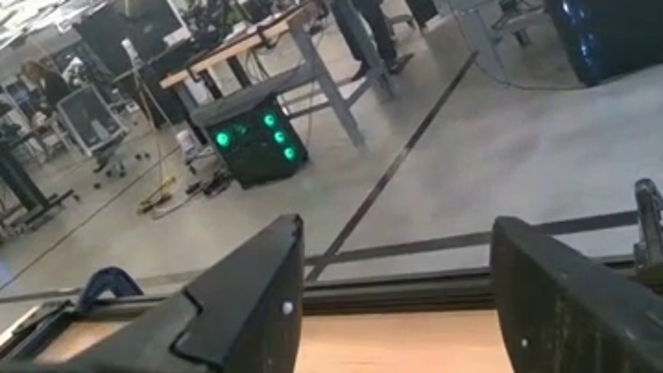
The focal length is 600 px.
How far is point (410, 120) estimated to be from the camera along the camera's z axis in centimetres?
333.6

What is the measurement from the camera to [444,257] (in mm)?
2064

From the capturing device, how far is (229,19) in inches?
139.38

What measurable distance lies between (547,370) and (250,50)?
3.34m

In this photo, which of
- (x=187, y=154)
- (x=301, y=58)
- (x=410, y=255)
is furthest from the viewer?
(x=187, y=154)

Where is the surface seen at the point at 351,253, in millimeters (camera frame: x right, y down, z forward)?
(83, 268, 2431)

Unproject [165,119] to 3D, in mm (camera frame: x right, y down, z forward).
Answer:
(-1182, -485, 4269)

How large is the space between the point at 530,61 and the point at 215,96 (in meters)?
1.93

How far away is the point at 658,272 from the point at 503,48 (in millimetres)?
3440

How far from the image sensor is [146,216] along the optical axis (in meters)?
4.26

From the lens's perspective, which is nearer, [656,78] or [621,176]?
[621,176]

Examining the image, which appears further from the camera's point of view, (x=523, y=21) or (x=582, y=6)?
(x=523, y=21)

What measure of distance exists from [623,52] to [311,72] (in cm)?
165.8

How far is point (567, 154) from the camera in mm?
2236

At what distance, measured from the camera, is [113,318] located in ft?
2.35

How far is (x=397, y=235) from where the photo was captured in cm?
237.6

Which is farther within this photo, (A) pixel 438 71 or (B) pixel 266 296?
(A) pixel 438 71

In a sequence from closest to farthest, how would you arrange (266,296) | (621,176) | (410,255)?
(266,296) → (621,176) → (410,255)

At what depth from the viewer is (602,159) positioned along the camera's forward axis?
2079mm

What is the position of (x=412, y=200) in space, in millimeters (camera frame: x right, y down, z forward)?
(348, 56, 2557)

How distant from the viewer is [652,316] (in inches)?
2.72

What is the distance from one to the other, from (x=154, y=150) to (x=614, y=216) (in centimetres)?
368.8

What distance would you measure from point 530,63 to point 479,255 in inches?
64.11
